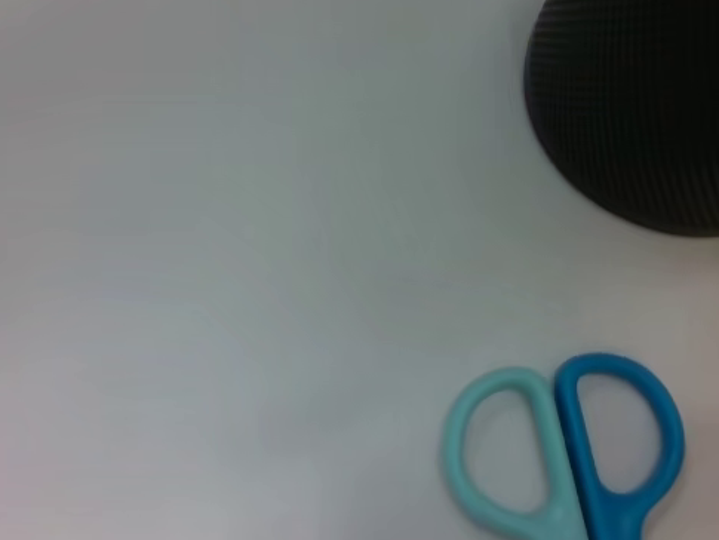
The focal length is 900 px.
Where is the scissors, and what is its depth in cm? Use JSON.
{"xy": [583, 511], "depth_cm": 18.9}
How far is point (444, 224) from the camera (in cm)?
21.0
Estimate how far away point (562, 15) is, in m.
0.194
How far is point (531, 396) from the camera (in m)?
0.197
